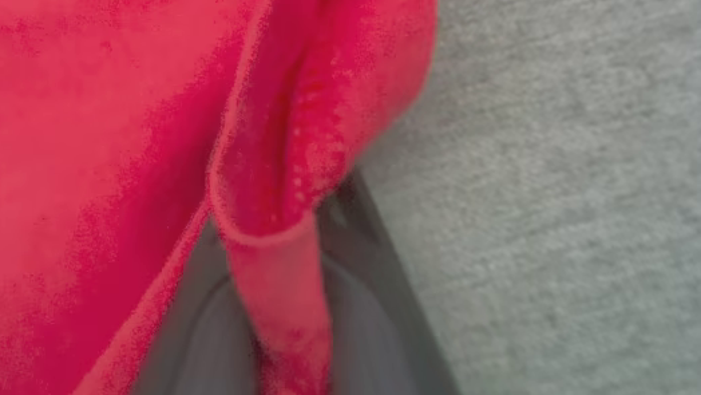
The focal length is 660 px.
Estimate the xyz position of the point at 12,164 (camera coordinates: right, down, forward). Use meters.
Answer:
(-0.051, -0.005, 0.095)

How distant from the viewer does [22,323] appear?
0.281 ft

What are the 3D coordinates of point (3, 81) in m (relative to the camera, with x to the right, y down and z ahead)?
(-0.057, -0.019, 0.102)

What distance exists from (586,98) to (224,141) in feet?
0.170

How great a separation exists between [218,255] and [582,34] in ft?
0.207

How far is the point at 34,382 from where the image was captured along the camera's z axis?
0.086m

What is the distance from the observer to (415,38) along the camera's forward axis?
93mm

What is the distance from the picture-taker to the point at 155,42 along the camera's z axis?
0.101 m

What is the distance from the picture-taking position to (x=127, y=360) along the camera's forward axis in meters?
0.084

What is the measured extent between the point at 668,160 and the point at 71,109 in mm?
86

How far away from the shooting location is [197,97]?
0.096 metres

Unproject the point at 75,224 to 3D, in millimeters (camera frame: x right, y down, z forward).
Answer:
(-38, 4, 89)

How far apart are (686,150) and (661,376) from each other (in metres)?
0.030

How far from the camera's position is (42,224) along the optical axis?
9.0 centimetres

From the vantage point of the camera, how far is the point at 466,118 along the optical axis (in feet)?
0.323

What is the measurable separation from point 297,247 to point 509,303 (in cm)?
3.0

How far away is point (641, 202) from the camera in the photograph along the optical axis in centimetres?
9.2

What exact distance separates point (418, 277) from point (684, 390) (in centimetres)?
3.2
